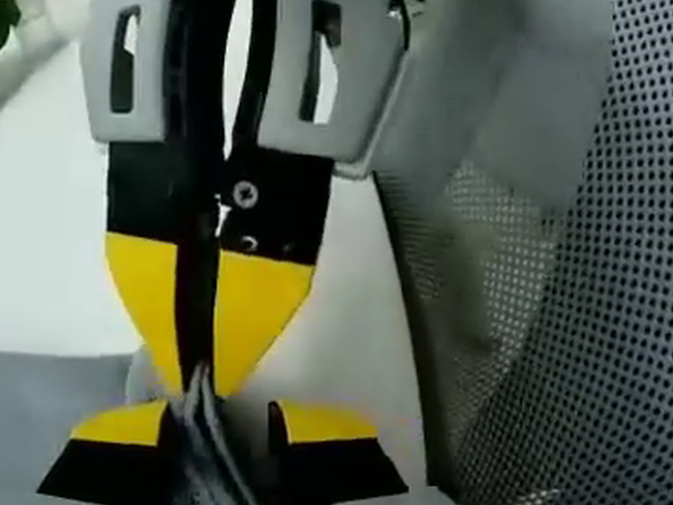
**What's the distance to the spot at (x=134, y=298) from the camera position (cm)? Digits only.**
9.3

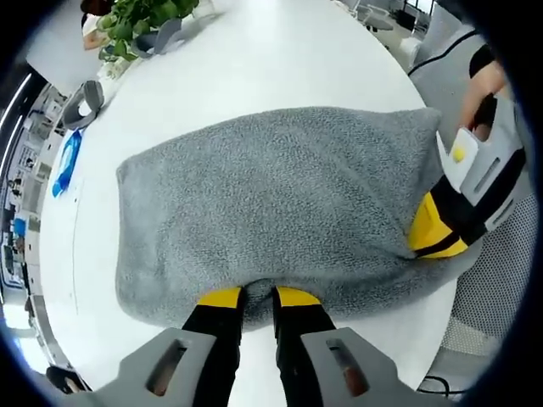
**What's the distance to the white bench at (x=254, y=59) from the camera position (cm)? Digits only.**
19.4

